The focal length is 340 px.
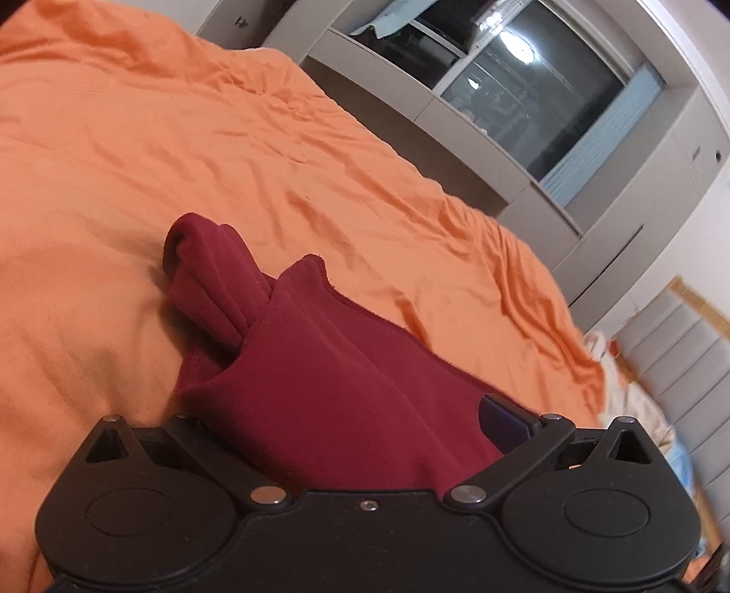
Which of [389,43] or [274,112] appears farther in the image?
[389,43]

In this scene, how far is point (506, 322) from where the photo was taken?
0.769 meters

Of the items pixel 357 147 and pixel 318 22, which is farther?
pixel 318 22

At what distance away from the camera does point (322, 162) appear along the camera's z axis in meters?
0.716

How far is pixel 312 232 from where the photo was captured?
0.434 metres

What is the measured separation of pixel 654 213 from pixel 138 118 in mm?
2426

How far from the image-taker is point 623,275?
67.84 inches

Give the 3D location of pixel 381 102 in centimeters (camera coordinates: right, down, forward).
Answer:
(5.7, -115.3, 160.4)

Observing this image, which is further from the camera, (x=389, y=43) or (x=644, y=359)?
(x=389, y=43)

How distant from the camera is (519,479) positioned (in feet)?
0.212

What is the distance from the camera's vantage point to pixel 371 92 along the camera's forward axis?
148.3 centimetres

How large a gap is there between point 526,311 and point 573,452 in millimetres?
851

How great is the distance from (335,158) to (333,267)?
1.788 feet

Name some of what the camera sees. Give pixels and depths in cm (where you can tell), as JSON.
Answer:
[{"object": "garment", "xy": [319, 365]}, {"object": "rolled sleeve", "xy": [205, 273], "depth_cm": 12.4}, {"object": "sheet", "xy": [182, 137], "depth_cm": 35.9}]

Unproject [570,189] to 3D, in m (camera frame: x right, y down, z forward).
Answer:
(1.374, -0.859, 1.939)

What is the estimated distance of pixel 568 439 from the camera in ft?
0.264

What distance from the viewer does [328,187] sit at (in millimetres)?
645

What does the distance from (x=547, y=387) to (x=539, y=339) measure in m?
0.279
